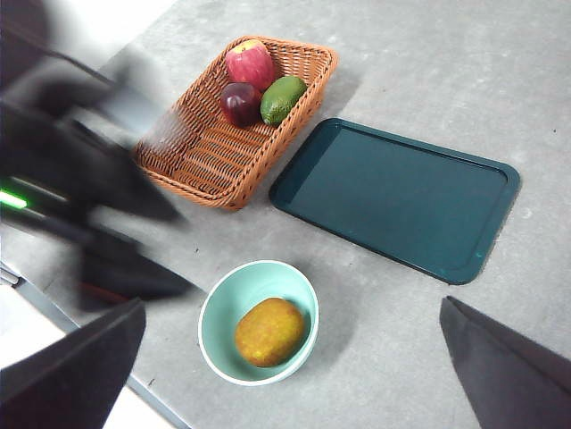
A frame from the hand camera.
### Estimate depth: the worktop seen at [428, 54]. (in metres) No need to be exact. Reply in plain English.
The worktop seen at [428, 54] sits 0.61 metres from the camera.

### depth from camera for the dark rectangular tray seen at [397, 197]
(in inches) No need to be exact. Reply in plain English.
The dark rectangular tray seen at [397, 197] has a depth from the camera of 19 inches.

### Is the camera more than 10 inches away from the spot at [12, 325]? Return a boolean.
true

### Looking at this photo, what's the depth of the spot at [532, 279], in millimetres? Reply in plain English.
In this image, the depth of the spot at [532, 279] is roughly 394 millimetres.

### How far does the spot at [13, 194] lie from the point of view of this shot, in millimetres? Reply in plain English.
The range from the camera to the spot at [13, 194] is 214 millimetres.

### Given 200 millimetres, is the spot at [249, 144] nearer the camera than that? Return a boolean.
false

